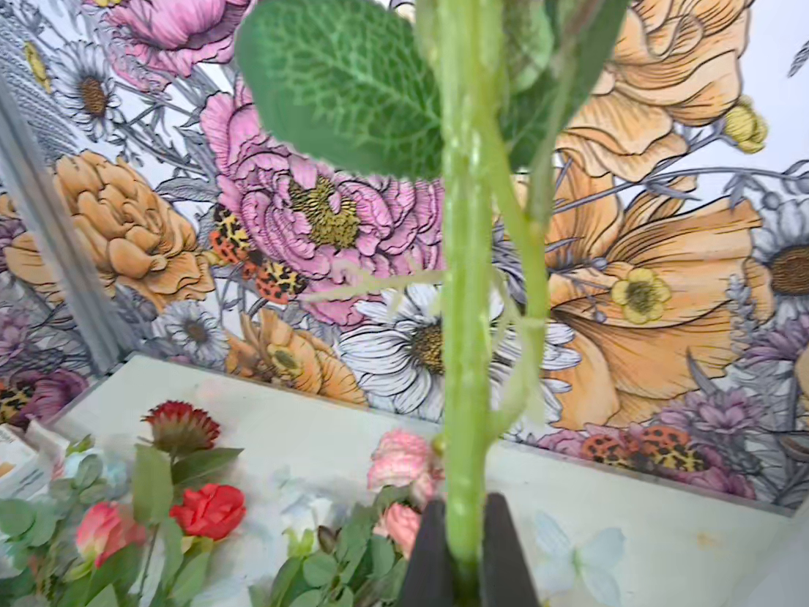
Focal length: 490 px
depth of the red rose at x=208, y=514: 554 mm.
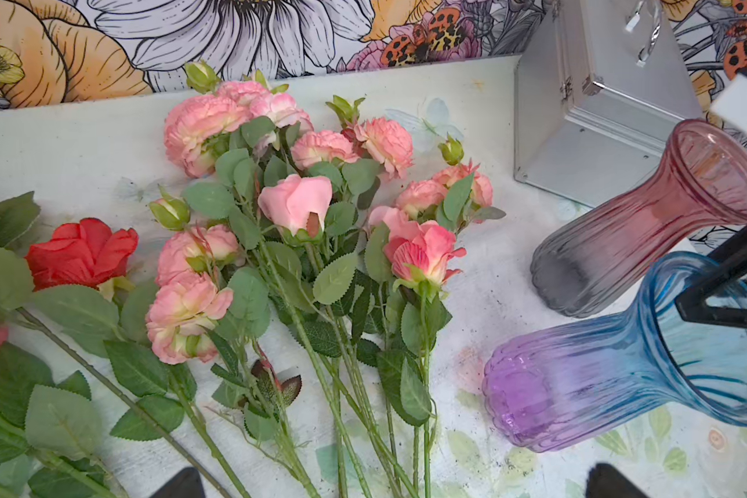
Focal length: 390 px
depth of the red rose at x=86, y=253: 315 mm.
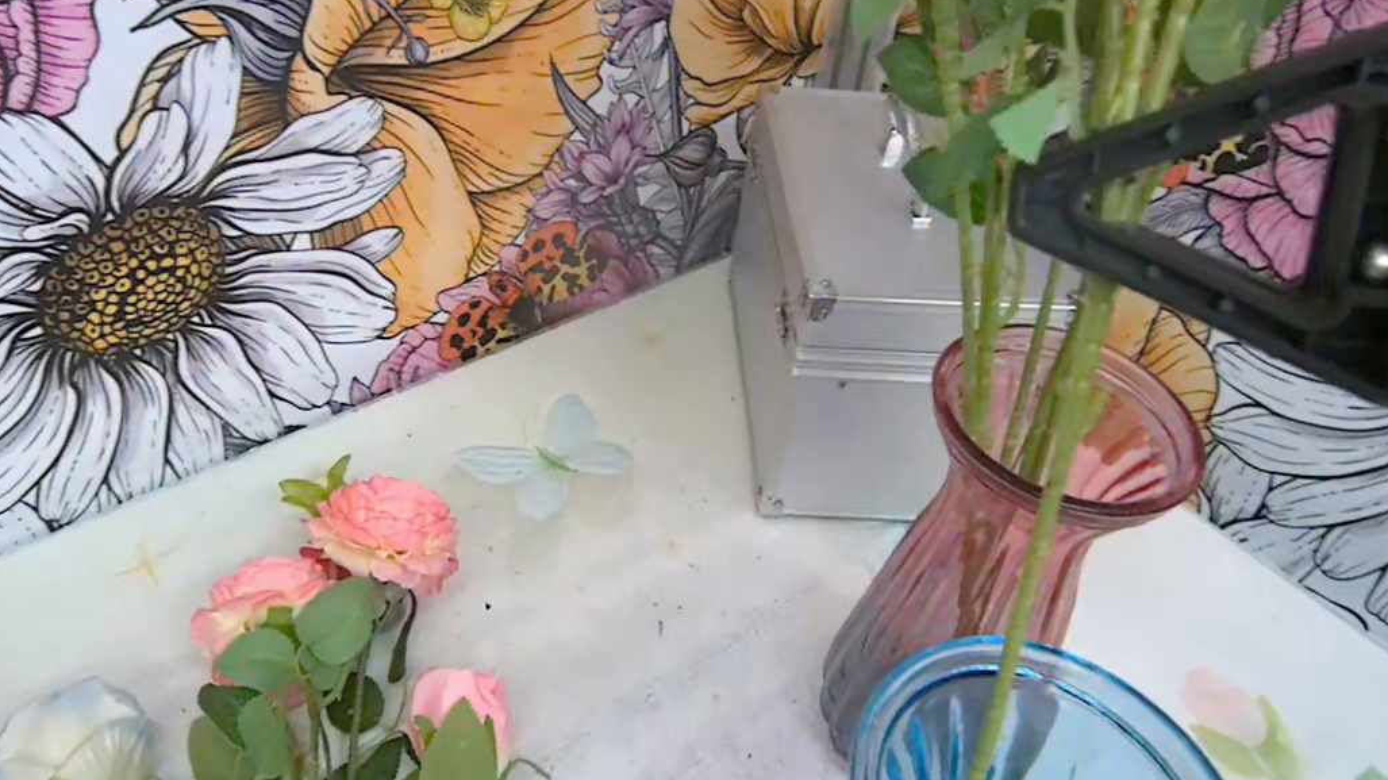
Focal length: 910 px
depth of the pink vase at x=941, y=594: 403 mm.
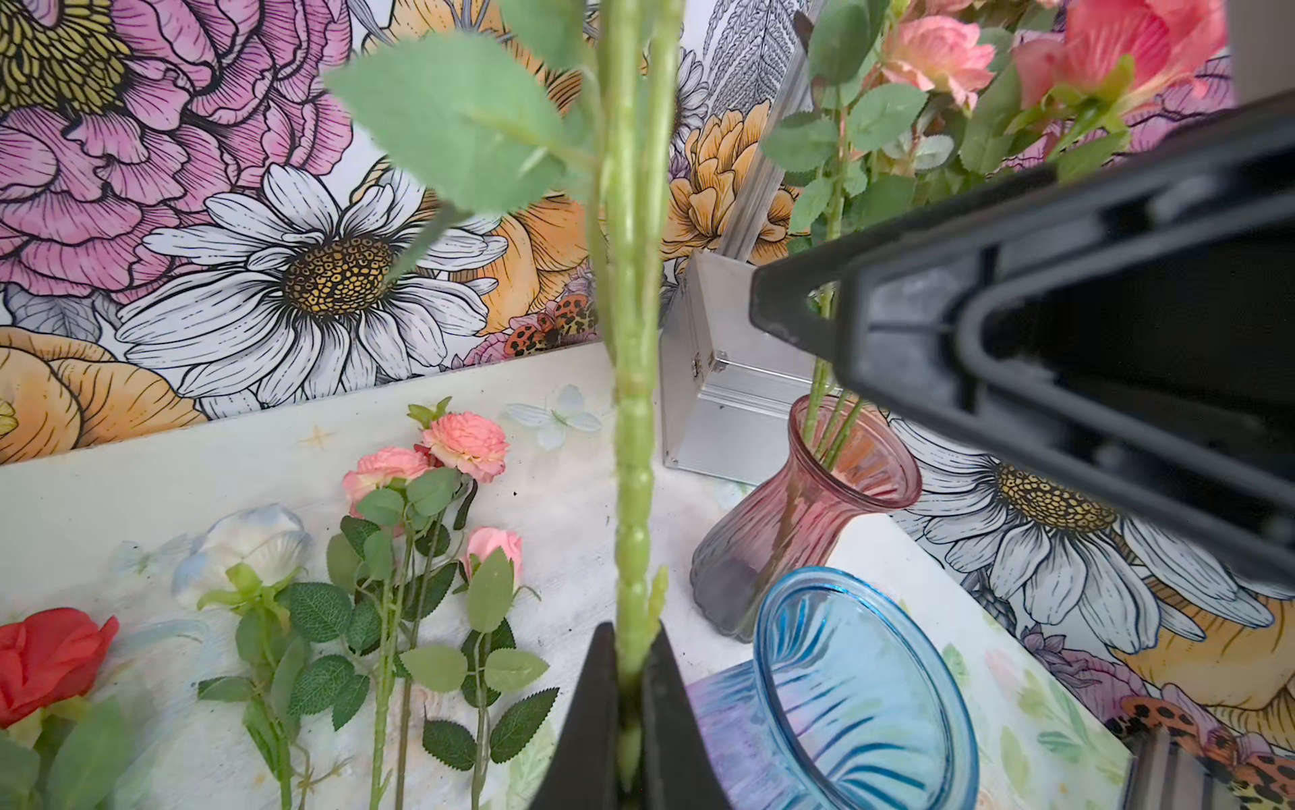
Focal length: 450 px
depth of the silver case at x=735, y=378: 476 mm.
